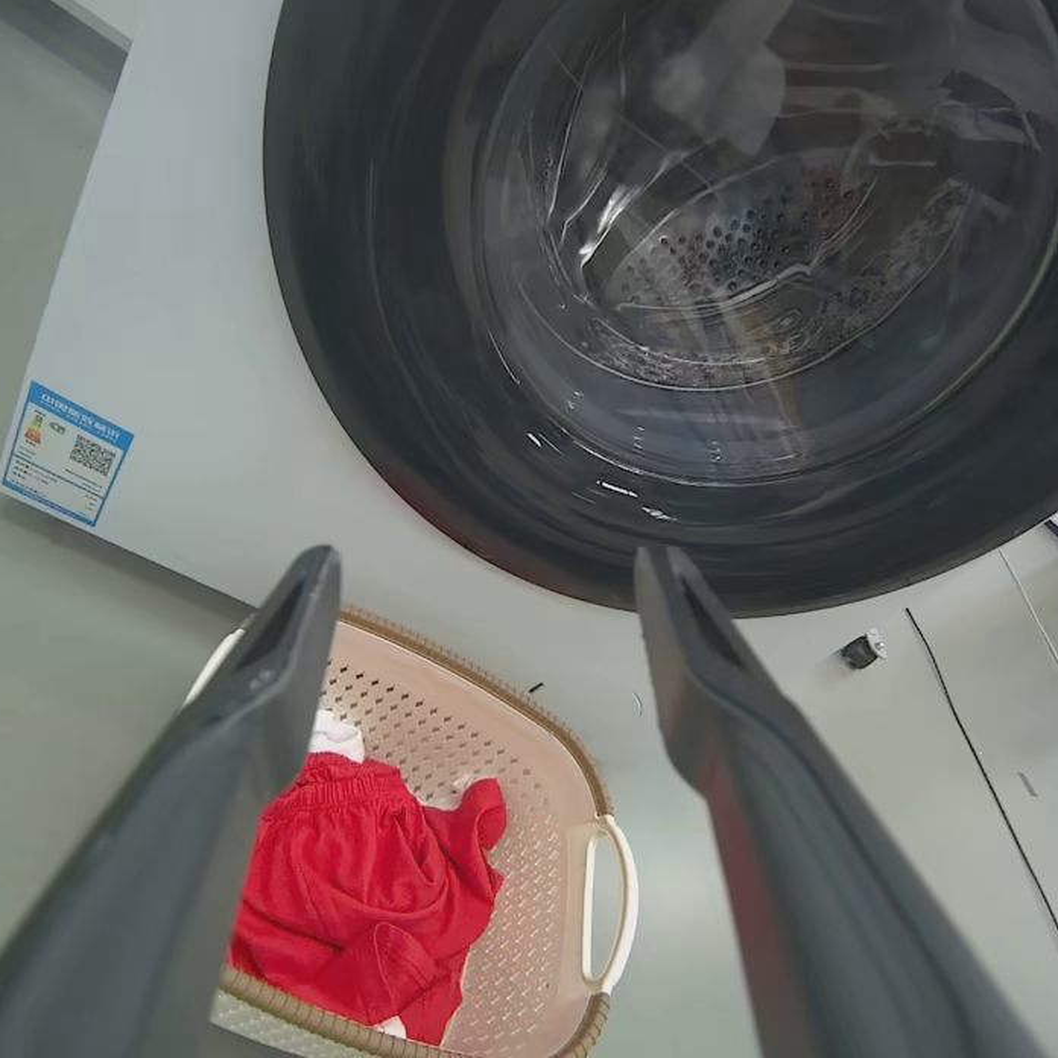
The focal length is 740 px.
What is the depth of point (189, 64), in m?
0.342
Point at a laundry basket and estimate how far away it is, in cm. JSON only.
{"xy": [549, 815], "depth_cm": 54.1}
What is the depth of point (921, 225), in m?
0.385
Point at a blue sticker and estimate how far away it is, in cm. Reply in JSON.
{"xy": [63, 455], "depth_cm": 50.1}
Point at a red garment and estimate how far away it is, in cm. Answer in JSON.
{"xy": [351, 893], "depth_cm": 46.1}
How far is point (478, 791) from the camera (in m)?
0.550
